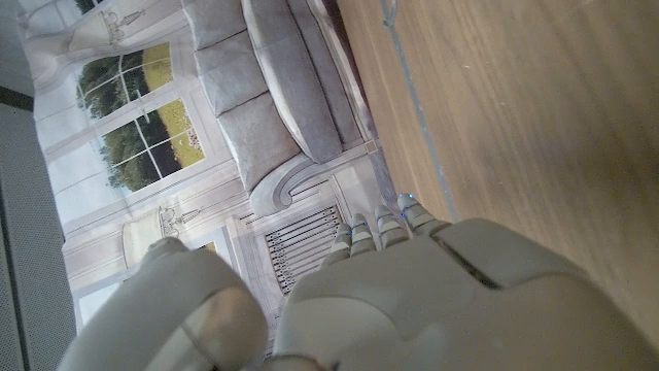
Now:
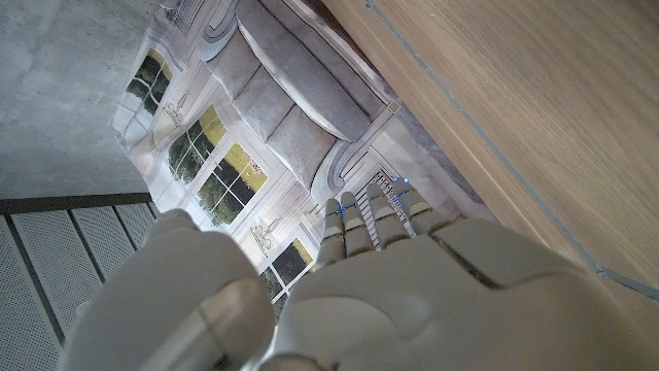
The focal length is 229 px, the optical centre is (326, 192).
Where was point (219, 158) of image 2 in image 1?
[151, 107]
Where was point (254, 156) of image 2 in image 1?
[197, 125]
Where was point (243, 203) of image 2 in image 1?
[161, 174]
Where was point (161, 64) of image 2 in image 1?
out of view
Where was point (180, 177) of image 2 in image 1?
[87, 106]
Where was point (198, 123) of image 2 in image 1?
[140, 53]
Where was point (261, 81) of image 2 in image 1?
[238, 47]
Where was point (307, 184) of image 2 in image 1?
[249, 186]
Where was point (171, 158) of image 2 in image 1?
[84, 77]
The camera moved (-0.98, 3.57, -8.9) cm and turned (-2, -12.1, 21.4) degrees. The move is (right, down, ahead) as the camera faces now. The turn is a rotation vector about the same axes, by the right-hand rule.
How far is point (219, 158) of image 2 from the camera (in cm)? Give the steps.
Match in image 1: (151, 107)
Lens distortion: small, but non-square pixels can throw off triangulation
Depth: about 74.8 cm
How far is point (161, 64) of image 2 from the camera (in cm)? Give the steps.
Match in image 1: out of view, so can't triangulate
Depth: about 86.6 cm
